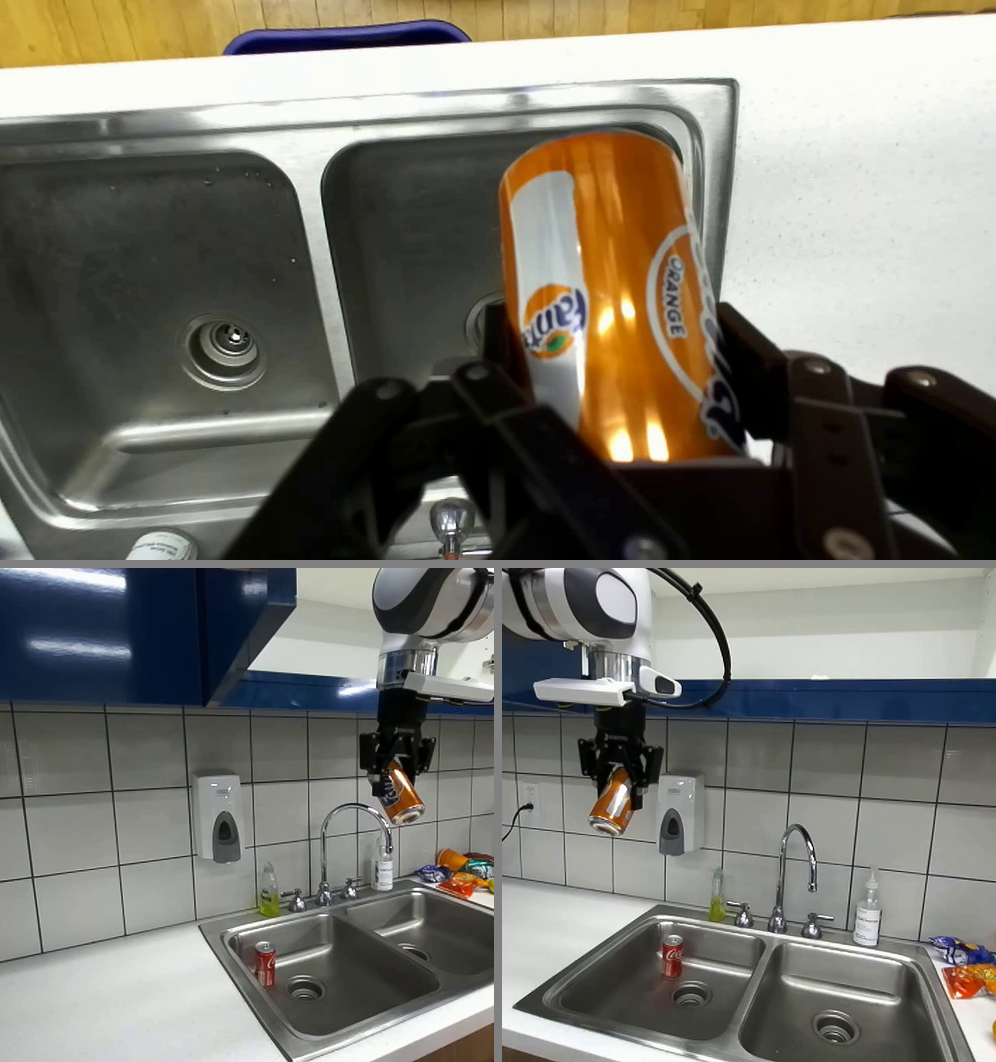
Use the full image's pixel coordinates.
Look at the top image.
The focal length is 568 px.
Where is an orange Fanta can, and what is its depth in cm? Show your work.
Pixel: (607, 257)
Opposite edges: (513, 326), (711, 283)
Size in pixels = √((711 - 513)² + (326 - 283)²) = 203 px
True size ≈ 5.2 cm
Distance = focal length × true size / size in pixels = 568 × 5.2 / 203 = 14.5 cm
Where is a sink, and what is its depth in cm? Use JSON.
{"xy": [319, 234], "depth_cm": 56.5}
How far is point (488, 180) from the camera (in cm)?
68.0
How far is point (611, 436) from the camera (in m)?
0.125
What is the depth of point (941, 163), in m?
0.578
